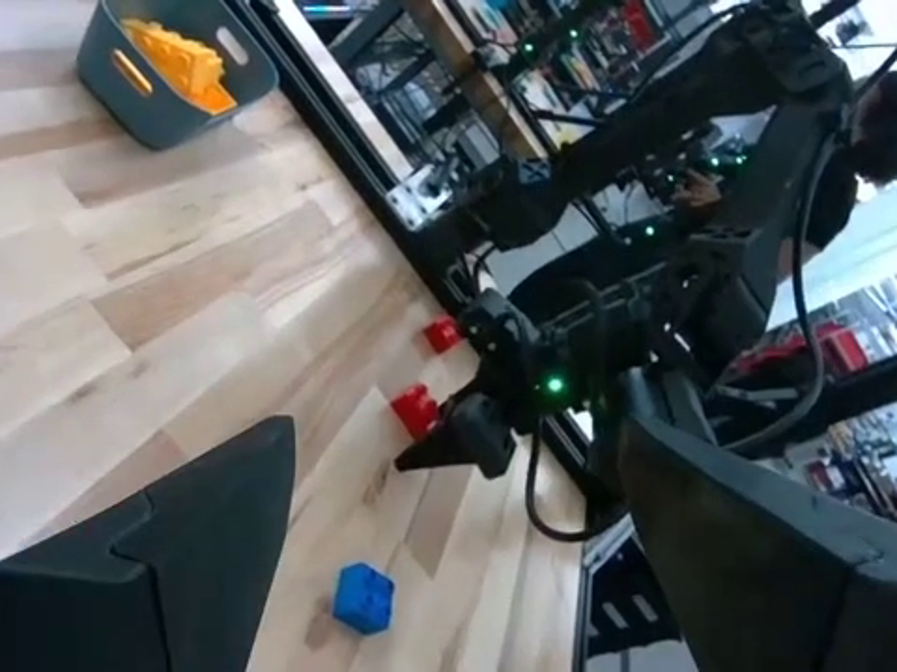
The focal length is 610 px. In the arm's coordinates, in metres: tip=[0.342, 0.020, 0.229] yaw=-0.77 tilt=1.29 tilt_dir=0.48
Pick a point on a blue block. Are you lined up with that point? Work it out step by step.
Blue block: at (361, 607)
Going straight down, the gripper lands: below the image
Error right in the image ≈ 0.184 m
Error up in the image ≈ 0.086 m
Image right, in the arm's axes = (cos(yaw), sin(yaw)) = (cos(-0.77), sin(-0.77)) = (0.718, -0.696)
Image up, in the arm's axes = (-sin(yaw), cos(yaw)) = (0.696, 0.718)
Move = error right × image right + error up × image up = 0.184 × (0.718, -0.696) + 0.086 × (0.696, 0.718) = (0.192, -0.066) m
New position = tip + move = (0.342, 0.020) + (0.192, -0.066) = (0.534, -0.046) m
Distance to move = √(0.192² + (-0.066)²) = 0.203 m
Lined up (within 0.02 m)? 0.203 ≥ 0.02, so no
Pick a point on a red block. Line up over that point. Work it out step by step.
Red block: at (415, 409)
Going straight down, the gripper lands: below the image
Error right in the image ≈ 0.235 m
Error up in the image ≈ 0.275 m
Image right, in the arm's axes = (cos(yaw), sin(yaw)) = (cos(-0.77), sin(-0.77)) = (0.718, -0.696)
Image up, in the arm's axes = (-sin(yaw), cos(yaw)) = (0.696, 0.718)
Move = error right × image right + error up × image up = 0.235 × (0.718, -0.696) + 0.275 × (0.696, 0.718) = (0.360, 0.034) m
New position = tip + move = (0.342, 0.020) + (0.360, 0.034) = (0.702, 0.054) m
Distance to move = √(0.360² + 0.034²) = 0.362 m
Lined up to begin with (within 0.02 m)? 0.362 ≥ 0.02, so no
